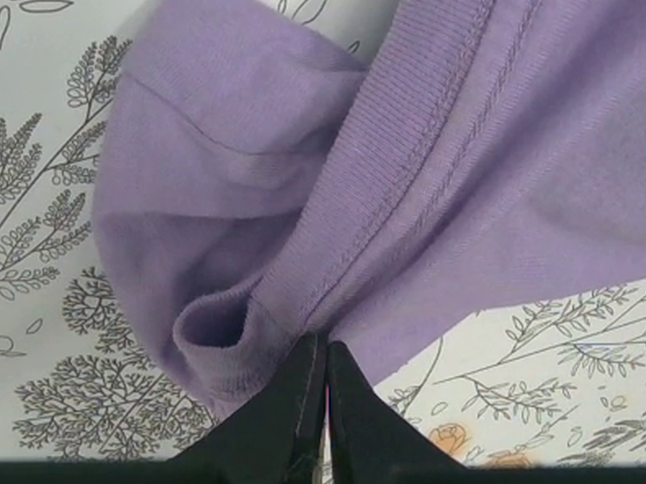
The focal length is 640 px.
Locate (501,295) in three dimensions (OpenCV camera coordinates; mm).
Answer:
(54, 16, 194)

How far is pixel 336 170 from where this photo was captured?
14.1cm

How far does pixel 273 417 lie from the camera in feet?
0.307

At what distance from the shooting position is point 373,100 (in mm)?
137

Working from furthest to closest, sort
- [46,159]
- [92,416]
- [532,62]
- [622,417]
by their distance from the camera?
1. [622,417]
2. [92,416]
3. [46,159]
4. [532,62]

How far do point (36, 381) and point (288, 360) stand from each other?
0.101 m

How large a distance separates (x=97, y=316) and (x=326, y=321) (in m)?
0.071

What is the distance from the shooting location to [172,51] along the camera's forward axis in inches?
5.62

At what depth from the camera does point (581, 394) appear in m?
0.244

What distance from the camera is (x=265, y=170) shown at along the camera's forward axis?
158 millimetres

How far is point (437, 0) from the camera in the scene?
0.430ft

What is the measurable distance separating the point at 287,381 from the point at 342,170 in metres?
0.051

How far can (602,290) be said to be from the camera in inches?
8.52

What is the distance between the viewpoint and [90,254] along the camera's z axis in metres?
0.169

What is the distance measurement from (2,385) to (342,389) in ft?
0.413

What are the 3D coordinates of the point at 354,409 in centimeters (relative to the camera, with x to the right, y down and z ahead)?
(0.5, 2.6, 9.7)

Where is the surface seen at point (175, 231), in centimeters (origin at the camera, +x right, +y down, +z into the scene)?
(-3.7, -0.3, 16.3)

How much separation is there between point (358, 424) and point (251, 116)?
0.083m

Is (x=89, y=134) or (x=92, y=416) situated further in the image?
(x=92, y=416)

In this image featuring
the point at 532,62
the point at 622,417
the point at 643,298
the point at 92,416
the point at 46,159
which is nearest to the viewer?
the point at 532,62

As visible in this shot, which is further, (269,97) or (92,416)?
(92,416)

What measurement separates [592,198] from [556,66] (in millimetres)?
49

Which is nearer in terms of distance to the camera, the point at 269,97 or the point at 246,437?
the point at 246,437
